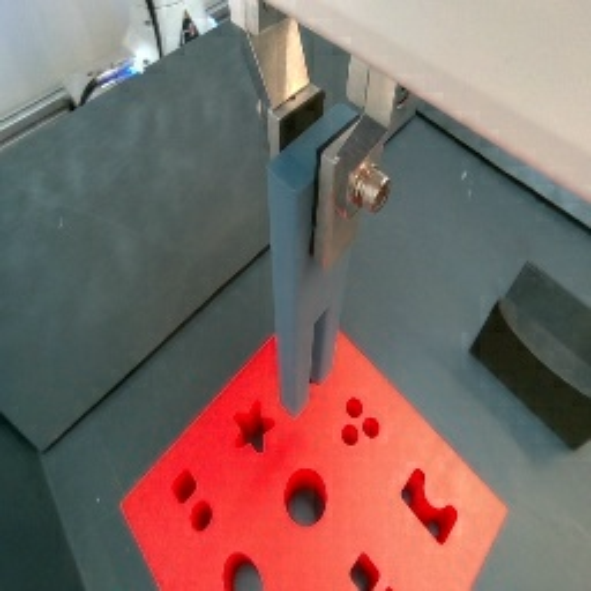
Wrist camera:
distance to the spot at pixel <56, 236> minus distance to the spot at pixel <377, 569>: 6.0 cm
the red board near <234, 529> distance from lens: 29.4 cm
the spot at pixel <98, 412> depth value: 39.6 cm
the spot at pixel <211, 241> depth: 43.5 cm
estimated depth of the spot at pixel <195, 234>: 42.1 cm
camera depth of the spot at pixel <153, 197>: 38.4 cm
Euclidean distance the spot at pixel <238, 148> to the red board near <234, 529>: 30.5 cm
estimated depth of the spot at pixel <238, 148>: 42.6 cm
